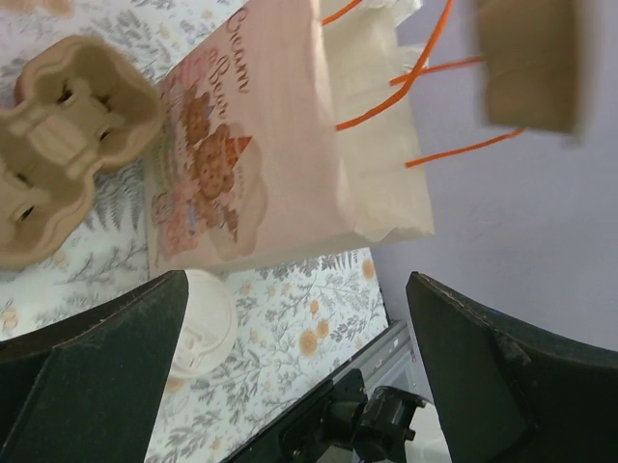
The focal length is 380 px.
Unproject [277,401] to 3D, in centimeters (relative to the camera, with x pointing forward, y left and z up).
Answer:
(51.0, 3.2, -22.5)

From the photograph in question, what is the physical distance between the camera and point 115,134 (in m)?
0.359

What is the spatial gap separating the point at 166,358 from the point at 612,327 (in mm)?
669

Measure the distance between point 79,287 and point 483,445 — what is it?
1.202 ft

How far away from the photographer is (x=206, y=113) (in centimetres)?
32.6

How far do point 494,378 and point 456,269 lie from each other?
0.650 m

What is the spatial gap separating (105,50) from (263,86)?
0.174 meters

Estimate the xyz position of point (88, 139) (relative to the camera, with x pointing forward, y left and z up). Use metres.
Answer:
(0.353, 0.201, 0.090)

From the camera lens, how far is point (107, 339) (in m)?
0.089

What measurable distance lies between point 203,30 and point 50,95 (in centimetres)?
26.7

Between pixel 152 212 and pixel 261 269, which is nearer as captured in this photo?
pixel 152 212

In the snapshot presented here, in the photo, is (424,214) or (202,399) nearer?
(424,214)

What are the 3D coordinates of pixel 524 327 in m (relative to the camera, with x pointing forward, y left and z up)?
(0.090, -0.054, -0.022)

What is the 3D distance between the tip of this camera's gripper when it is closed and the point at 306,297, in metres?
0.443

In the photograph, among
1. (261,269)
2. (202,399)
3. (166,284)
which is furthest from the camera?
(261,269)

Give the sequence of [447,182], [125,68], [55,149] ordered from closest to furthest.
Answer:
1. [55,149]
2. [125,68]
3. [447,182]

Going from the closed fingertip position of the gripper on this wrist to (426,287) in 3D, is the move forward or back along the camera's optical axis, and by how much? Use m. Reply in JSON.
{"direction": "back", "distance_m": 0.020}

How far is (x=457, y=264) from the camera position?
26.94 inches

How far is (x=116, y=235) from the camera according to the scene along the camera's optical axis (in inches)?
15.26

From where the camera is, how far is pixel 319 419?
0.553 meters

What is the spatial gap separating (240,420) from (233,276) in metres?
0.176

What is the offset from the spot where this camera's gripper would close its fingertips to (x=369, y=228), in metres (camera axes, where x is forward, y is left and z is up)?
(0.101, -0.046, 0.023)

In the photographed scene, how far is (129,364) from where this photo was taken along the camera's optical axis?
0.330 ft

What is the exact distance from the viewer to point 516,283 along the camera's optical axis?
0.627 m

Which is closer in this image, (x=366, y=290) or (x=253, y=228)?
(x=253, y=228)

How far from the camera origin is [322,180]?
23.9 centimetres

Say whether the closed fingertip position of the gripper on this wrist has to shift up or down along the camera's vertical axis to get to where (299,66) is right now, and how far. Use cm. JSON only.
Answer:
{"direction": "up", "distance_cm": 12.9}
